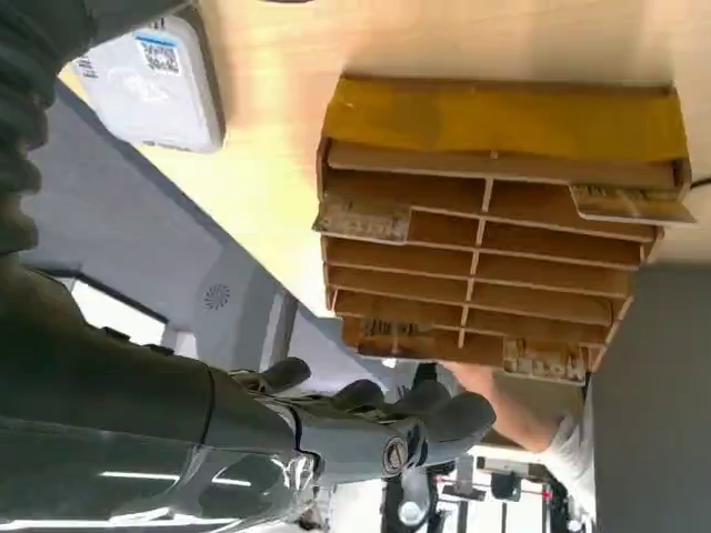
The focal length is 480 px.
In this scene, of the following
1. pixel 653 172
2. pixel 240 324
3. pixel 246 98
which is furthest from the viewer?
pixel 240 324

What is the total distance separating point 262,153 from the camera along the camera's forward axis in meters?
0.411

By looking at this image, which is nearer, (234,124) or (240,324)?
(234,124)

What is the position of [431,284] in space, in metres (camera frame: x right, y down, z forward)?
(0.056, 0.013, 0.352)

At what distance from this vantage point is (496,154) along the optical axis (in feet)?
0.909

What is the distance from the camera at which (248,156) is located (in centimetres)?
41.6

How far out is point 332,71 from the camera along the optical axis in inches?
12.38

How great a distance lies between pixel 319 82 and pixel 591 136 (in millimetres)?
176

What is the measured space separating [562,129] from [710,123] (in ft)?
0.350

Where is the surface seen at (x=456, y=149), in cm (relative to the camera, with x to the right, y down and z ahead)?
(5.9, -6.9, 28.1)

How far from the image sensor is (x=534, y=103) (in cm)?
28.9

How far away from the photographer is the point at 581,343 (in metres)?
0.346

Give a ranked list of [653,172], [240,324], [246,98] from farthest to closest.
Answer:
1. [240,324]
2. [246,98]
3. [653,172]

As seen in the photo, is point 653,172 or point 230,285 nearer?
point 653,172

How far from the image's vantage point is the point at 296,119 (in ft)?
1.196

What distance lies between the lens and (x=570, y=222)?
286mm

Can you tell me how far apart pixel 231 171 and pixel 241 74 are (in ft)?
0.409

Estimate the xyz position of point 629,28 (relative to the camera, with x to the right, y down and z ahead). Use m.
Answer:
(0.145, -0.127, 0.251)

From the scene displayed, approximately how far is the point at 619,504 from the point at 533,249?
0.234 metres

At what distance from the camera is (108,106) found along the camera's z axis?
0.339m

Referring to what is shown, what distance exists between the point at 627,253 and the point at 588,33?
0.442 ft

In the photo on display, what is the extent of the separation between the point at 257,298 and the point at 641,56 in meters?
1.479

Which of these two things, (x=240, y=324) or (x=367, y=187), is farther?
(x=240, y=324)
